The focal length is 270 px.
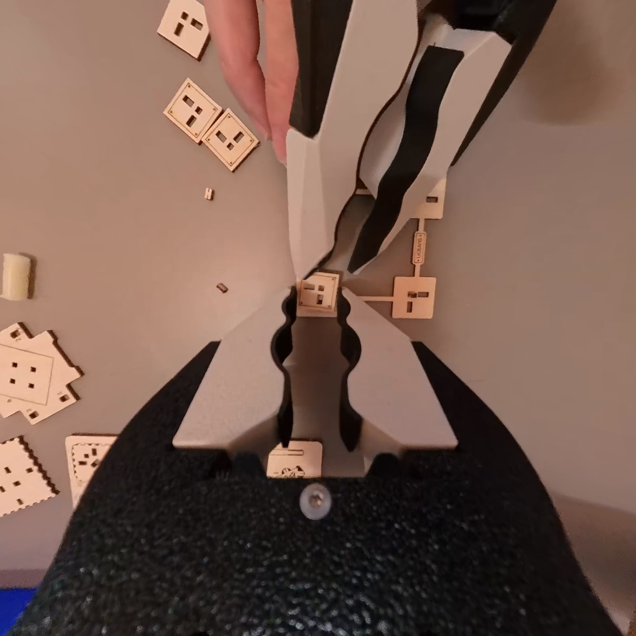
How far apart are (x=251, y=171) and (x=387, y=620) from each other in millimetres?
175

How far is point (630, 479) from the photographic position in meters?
0.190

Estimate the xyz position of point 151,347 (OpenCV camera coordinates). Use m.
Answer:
(-0.104, 0.018, 0.166)

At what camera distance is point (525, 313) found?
16.9 centimetres

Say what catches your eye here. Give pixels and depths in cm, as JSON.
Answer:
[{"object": "grey table", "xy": [533, 275], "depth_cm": 16.4}, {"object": "small square tile", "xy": [317, 293], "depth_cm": 15.2}]

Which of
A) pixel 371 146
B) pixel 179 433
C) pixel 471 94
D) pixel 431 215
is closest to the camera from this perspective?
pixel 179 433

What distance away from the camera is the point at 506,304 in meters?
0.167

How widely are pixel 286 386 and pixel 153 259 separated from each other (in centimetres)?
13.0

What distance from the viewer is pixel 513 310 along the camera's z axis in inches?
6.61

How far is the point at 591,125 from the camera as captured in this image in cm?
15.0

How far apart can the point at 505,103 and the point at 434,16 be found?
8.3 centimetres

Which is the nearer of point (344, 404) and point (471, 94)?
point (344, 404)

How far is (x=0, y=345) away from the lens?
6.29 inches

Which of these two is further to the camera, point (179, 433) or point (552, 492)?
point (552, 492)

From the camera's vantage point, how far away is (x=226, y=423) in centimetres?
6.8

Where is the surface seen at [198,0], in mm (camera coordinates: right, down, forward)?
(-61, -161, 135)

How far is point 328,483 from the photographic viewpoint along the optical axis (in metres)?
0.053

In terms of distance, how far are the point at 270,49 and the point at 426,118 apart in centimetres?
5.9
